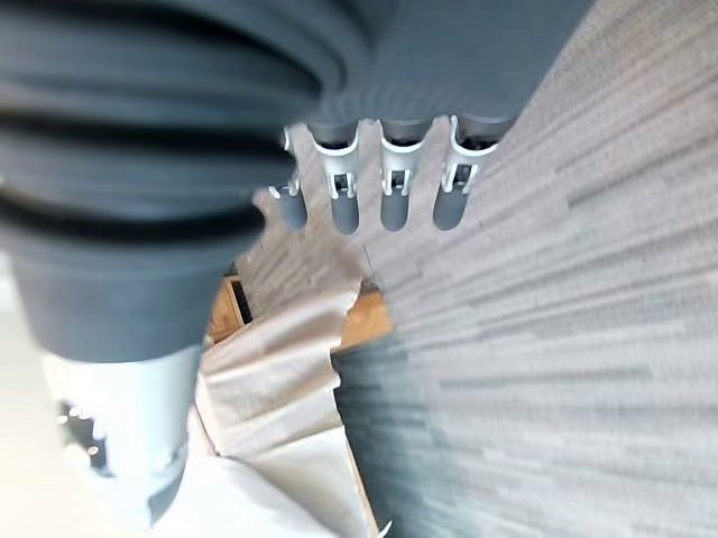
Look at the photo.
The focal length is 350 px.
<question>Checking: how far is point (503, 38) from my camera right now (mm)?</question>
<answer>70 mm</answer>
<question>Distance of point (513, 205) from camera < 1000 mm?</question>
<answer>Yes</answer>
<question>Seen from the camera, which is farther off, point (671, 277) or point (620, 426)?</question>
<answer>Point (620, 426)</answer>
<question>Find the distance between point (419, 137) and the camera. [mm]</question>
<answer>129 mm</answer>
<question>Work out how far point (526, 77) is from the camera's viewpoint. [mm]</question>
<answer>83 mm</answer>
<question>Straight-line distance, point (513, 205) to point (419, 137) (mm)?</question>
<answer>633 mm</answer>
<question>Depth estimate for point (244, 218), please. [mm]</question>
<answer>75 mm</answer>
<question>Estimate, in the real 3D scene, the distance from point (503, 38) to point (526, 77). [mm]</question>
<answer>17 mm</answer>
